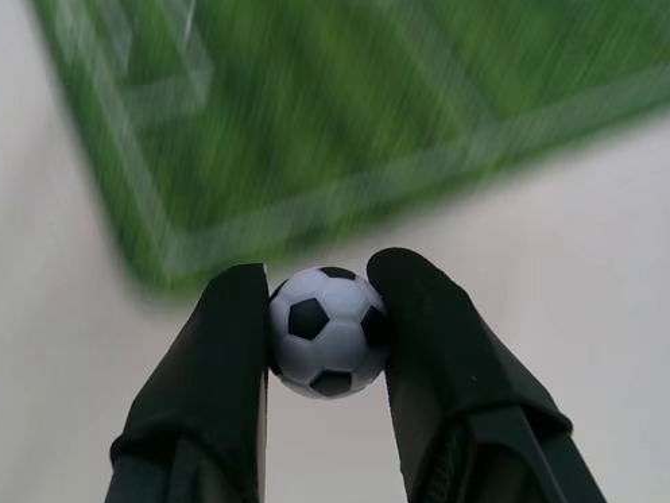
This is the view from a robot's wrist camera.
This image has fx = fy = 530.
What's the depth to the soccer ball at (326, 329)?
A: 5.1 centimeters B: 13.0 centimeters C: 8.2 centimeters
C
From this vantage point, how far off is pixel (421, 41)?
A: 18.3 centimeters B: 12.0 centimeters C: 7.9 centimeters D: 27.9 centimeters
A
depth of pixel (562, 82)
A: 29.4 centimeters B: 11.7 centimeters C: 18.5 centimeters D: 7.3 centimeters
C
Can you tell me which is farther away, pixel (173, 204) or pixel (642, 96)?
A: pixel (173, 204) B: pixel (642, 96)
B
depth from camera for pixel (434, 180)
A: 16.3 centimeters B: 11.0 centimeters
A
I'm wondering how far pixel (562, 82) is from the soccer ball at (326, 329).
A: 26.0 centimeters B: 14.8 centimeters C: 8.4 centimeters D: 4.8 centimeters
B
